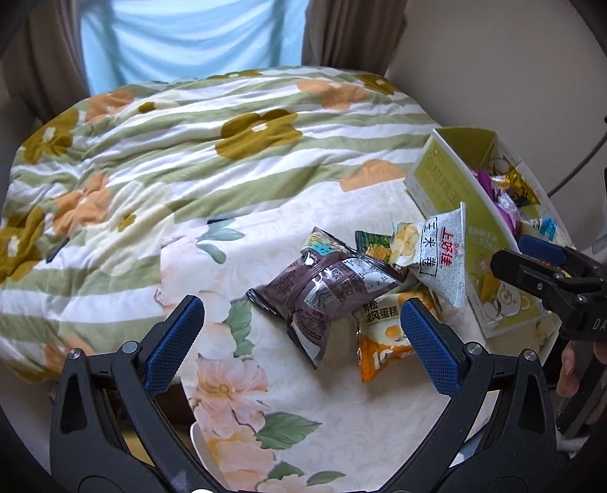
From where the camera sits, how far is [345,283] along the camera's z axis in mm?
206

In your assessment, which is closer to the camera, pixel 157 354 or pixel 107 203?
pixel 157 354

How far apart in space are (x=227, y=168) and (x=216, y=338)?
0.500 metres

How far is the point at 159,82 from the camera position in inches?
34.63

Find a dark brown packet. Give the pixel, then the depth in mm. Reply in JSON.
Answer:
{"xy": [323, 288], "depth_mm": 201}

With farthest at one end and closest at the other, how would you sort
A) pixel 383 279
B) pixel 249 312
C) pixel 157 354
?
pixel 249 312, pixel 383 279, pixel 157 354

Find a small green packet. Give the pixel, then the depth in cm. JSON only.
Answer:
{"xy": [374, 245], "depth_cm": 32.3}

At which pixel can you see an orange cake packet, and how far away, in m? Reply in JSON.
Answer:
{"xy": [383, 334], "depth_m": 0.217}

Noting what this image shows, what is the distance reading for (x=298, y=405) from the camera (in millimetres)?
213

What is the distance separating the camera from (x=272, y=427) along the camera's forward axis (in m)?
0.194

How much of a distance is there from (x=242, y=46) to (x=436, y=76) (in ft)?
3.468

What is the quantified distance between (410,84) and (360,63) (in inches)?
13.35

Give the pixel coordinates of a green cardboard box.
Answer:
[489, 266]

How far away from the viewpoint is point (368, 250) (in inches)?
12.57

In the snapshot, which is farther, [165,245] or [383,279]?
[165,245]

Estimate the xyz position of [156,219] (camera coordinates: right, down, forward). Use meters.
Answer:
(-0.377, -0.032, 0.520)

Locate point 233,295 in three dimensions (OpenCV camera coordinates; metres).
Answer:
(-0.085, 0.077, 0.271)

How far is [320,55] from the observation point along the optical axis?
1066mm

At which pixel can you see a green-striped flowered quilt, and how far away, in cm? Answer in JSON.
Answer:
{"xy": [190, 152], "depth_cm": 64.8}

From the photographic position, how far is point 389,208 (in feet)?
1.228

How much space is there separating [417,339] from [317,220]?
263mm

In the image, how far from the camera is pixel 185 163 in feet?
2.024
